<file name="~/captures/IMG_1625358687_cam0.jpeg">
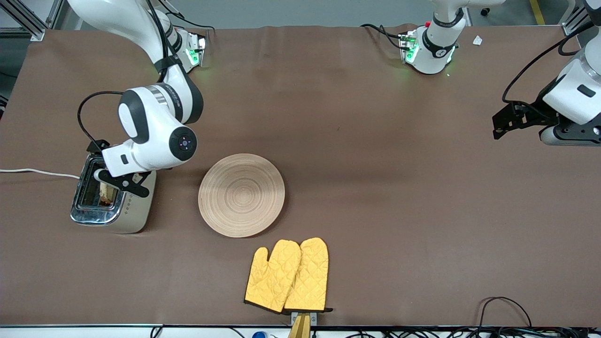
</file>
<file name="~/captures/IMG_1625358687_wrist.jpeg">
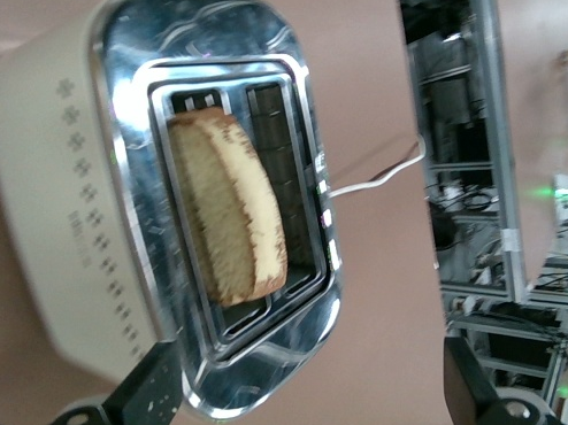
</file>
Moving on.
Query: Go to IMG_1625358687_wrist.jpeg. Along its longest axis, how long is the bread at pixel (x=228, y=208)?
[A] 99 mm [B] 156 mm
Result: A
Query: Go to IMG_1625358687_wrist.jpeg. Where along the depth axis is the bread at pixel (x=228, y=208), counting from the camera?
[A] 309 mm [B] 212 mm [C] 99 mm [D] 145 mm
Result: B
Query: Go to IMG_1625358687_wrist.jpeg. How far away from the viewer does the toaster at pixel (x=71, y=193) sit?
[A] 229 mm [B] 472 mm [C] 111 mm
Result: A
